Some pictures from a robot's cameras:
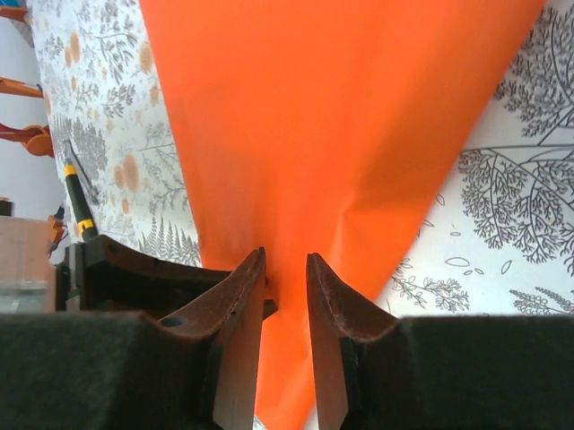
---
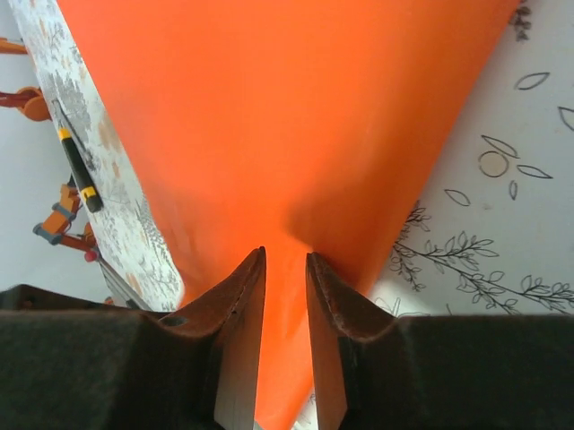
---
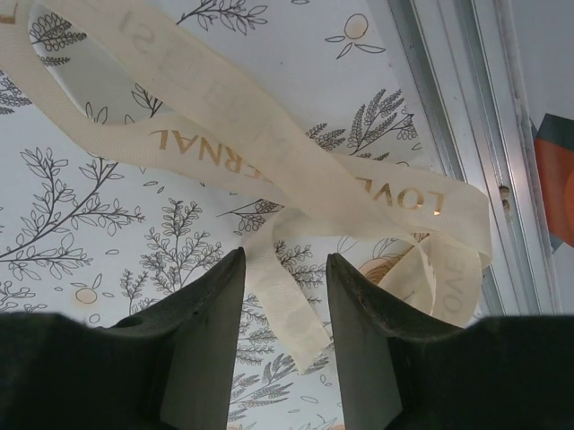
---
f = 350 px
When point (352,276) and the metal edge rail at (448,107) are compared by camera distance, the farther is the metal edge rail at (448,107).
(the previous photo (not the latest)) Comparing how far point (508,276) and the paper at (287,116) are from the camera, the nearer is point (508,276).
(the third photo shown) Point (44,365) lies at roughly 3.3 cm from the camera.
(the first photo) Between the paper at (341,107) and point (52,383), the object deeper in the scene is the paper at (341,107).
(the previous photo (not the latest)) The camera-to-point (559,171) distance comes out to 8.3 cm.
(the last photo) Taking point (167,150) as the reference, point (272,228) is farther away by 2.9 cm.
